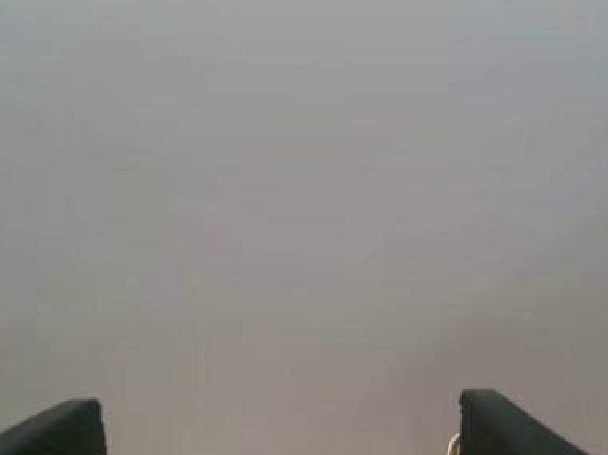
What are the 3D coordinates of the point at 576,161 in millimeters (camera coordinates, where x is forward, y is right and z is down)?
(433, 193, -47)

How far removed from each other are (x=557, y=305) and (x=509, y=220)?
76mm

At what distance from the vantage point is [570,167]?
434mm

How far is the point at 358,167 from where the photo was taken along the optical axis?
1.474 ft

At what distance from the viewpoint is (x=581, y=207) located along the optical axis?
438 mm

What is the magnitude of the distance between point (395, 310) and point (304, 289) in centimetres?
7.1

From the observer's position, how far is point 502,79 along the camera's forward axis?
42.9 centimetres

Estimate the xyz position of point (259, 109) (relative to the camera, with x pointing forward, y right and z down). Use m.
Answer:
(0.449, -0.030, -0.081)

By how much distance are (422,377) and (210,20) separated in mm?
301

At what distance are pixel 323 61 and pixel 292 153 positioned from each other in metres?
0.066

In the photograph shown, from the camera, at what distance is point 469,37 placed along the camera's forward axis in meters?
0.427

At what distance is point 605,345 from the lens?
45.3 cm

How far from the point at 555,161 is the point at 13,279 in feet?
1.351

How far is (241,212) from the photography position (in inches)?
18.24

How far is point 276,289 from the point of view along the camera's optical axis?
47.1 cm

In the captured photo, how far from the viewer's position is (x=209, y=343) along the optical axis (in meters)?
0.485

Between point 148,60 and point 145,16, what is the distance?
0.092 ft

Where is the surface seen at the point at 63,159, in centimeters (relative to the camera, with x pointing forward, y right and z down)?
(46.8, -17.1, -4.8)
